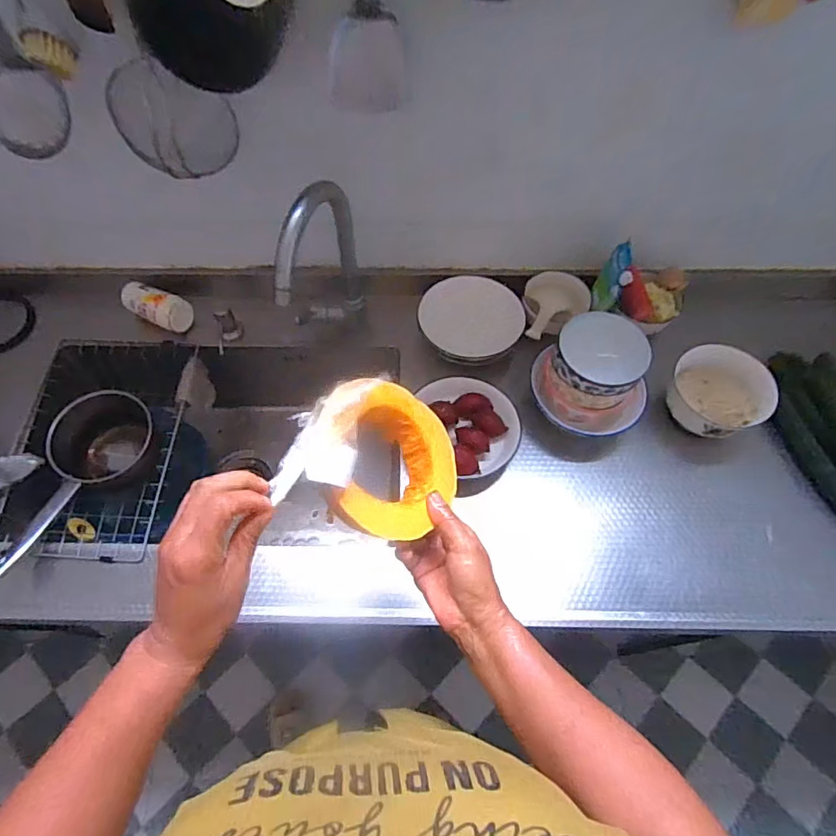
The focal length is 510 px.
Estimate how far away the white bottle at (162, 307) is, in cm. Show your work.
Endpoints: (120, 290), (194, 323)
Physical span ≈ 13.9 cm
Apparent span = √((194 − 120)² + (323 − 290)²) = 81 px
Distance = focal length × physical span / apparent span = 510 × 13.9 / 81 = 87.5 cm
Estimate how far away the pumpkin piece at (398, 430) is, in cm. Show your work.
Endpoints: (391, 382), (391, 542)
Physical span ≈ 14.3 cm
Apparent span = 542 − 382 = 160 px
Distance = focal length × physical span / apparent span = 510 × 14.3 / 160 = 45.6 cm
